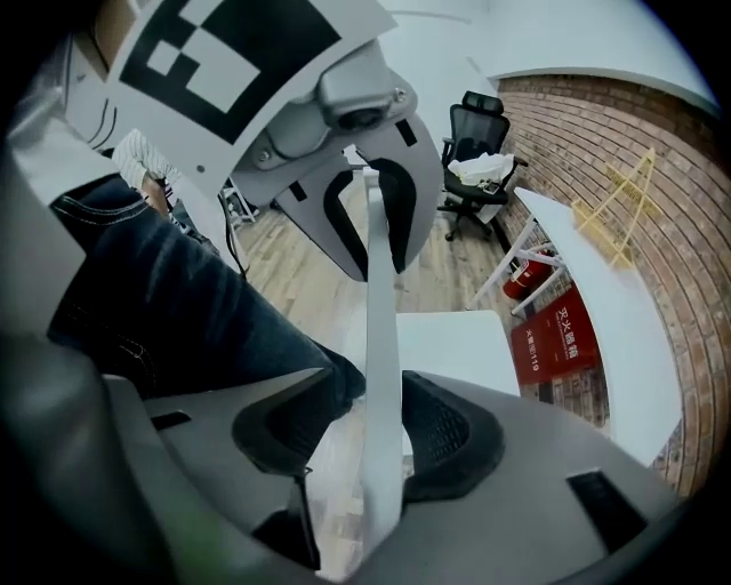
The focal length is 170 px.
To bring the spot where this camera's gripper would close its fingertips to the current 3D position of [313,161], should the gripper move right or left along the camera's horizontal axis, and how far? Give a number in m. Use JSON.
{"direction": "left", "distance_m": 0.022}

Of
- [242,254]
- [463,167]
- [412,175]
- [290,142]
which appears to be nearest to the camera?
[290,142]

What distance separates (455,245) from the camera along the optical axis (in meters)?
1.31

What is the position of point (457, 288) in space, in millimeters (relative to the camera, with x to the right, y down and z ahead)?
(593, -10, 1079)

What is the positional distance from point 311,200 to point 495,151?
1.80 metres

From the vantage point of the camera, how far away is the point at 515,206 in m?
1.09

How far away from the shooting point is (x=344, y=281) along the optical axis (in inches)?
44.76

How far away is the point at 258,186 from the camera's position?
0.08 m

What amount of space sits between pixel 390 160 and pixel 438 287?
3.604ft

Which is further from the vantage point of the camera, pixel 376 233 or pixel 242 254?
pixel 242 254

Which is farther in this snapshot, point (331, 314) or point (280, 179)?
point (331, 314)

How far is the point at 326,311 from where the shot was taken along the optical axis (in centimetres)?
101.8

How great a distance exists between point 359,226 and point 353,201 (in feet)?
1.58

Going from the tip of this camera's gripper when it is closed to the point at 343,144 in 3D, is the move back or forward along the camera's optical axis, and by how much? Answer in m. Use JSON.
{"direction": "back", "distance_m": 0.030}

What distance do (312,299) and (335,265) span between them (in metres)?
0.30

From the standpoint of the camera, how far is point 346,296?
3.517 feet

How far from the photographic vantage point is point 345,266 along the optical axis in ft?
0.45

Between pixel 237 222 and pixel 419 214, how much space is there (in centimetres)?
231.8

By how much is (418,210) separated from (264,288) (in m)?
1.28

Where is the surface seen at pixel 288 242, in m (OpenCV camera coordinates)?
(-0.676, -0.404, 1.398)

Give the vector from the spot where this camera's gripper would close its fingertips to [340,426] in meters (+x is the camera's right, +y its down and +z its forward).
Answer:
(-0.112, 0.563, 0.560)

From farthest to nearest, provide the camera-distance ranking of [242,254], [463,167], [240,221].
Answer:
[240,221]
[242,254]
[463,167]

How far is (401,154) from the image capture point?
83 mm

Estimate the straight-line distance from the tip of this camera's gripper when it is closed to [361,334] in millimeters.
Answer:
846

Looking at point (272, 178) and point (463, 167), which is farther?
point (463, 167)

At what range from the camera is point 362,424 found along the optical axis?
26.48 inches

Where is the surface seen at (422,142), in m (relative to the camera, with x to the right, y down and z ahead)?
(0.031, -0.083, 0.079)
